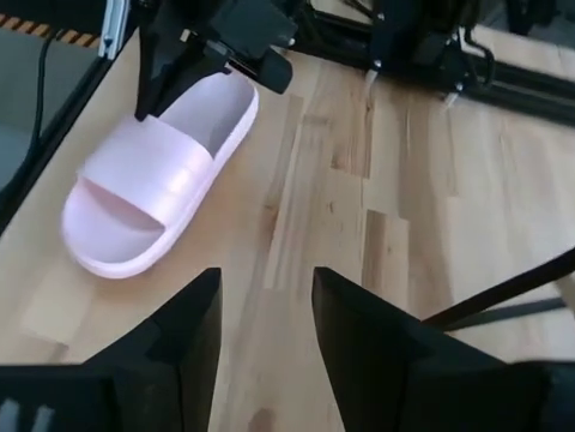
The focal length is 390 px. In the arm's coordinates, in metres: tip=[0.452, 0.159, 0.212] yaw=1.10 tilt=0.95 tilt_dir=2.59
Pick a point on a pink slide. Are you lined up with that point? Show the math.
Pink slide: pixel (150, 172)
Going straight down, the gripper lands at: (219, 401)
Offset right in the picture ≈ -0.062 m
Offset up in the picture ≈ 0.144 m
Picture right, in the arm's axes = (cos(yaw), sin(yaw)) = (cos(1.10), sin(1.10)) = (0.454, 0.891)
Picture up, in the arm's axes = (-sin(yaw), cos(yaw)) = (-0.891, 0.454)
Move = offset right * picture right + offset up * picture up = -0.062 * (0.454, 0.891) + 0.144 * (-0.891, 0.454) = (-0.156, 0.010) m
Target = tip + move = (0.452, 0.159) + (-0.156, 0.010) = (0.296, 0.169) m
Distance to move = sqrt((-0.156)^2 + 0.010^2) = 0.156 m
Lined up (within 0.02 m)? 0.156 >= 0.02, so no
